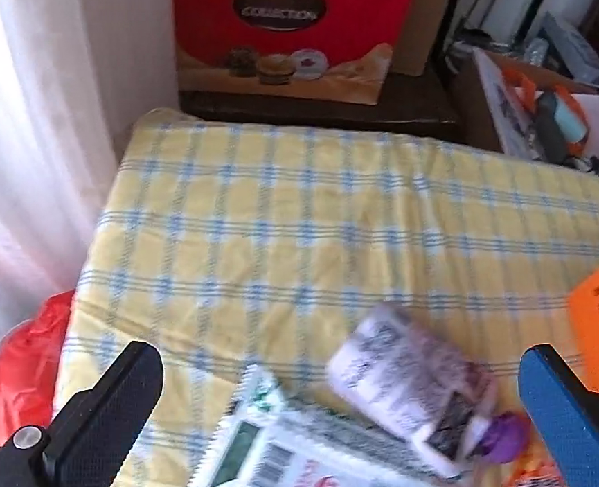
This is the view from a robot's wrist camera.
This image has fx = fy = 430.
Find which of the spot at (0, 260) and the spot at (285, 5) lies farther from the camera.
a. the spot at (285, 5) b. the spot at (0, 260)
a
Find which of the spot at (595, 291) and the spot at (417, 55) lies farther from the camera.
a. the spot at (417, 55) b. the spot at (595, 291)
a
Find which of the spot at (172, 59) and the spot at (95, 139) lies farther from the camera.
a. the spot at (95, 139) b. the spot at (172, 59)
b
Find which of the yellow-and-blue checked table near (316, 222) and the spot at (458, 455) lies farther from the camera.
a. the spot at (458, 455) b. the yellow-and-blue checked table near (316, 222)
b
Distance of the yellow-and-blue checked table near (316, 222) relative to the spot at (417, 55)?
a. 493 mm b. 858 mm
a
